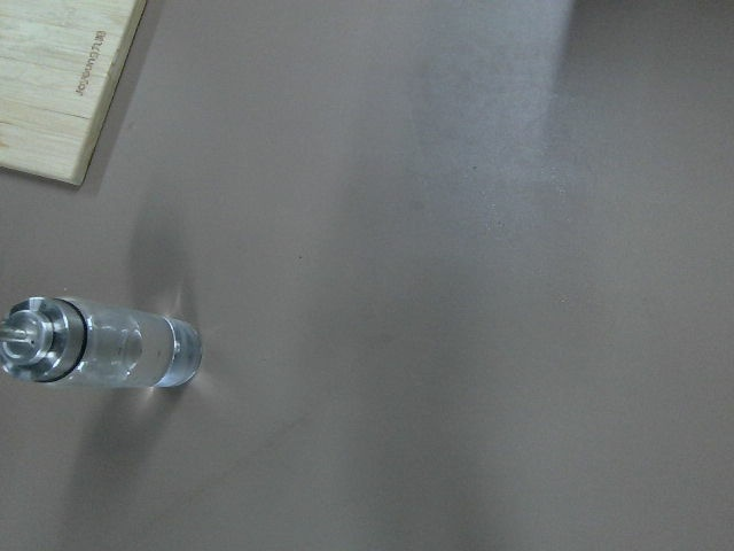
> Measure how far the surface at column 546, row 268 and the surface at column 427, row 76 are from each other.
Approximately 8.0 inches.
> Camera-to-surface at column 432, row 489 range?
I'd say 16.8 inches.
> I'd like the distance from the camera to the surface at column 312, row 47.
20.0 inches from the camera.
> Judge whether the surface at column 5, row 447 lies more than 30 inches away from the camera. Answer yes or no.
no
> Report the depth value at the surface at column 546, row 268.
About 17.3 inches from the camera.
> Where along the depth axis is the surface at column 427, row 76, counting from the camera?
19.1 inches from the camera.
> Give the depth of the surface at column 594, row 62 relative to the camera.
18.2 inches or so.
> What's the camera depth reading for the surface at column 376, row 110?
Maybe 19.2 inches.
